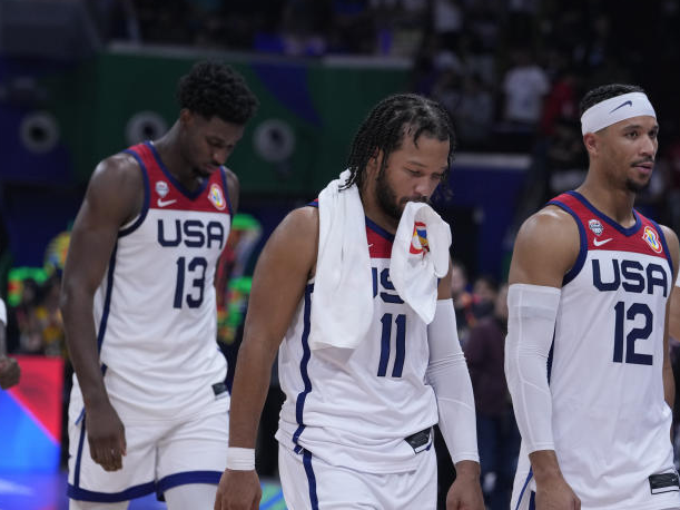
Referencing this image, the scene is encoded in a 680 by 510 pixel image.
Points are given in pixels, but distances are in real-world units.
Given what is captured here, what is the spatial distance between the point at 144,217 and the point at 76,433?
33.6 inches

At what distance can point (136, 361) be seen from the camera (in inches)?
451

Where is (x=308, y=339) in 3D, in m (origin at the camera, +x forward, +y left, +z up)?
(9.05, 0.09, -0.25)

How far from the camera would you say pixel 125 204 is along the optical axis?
1137cm

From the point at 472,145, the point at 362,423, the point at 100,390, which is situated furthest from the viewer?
the point at 472,145

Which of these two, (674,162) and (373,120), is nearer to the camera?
(373,120)

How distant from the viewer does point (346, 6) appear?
40582 mm

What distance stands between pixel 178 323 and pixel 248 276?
2549cm

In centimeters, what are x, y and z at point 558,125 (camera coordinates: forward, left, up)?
(3441, -246, 146)

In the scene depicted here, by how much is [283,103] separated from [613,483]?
31.1m

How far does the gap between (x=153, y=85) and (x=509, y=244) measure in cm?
714

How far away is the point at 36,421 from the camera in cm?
2977

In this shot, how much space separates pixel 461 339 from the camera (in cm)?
2447

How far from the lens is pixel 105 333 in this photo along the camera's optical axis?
1154 centimetres

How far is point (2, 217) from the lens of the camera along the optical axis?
41137 mm

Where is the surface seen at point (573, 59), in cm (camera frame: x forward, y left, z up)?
(3716, -285, 238)

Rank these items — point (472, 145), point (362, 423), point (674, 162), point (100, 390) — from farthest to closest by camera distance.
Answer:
point (472, 145) > point (674, 162) > point (100, 390) > point (362, 423)

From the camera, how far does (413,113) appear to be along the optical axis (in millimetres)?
9109

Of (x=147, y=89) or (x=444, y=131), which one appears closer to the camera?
(x=444, y=131)

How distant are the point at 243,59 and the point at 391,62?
1938 millimetres

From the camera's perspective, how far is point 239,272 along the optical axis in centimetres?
3793

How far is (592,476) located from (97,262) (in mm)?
2495
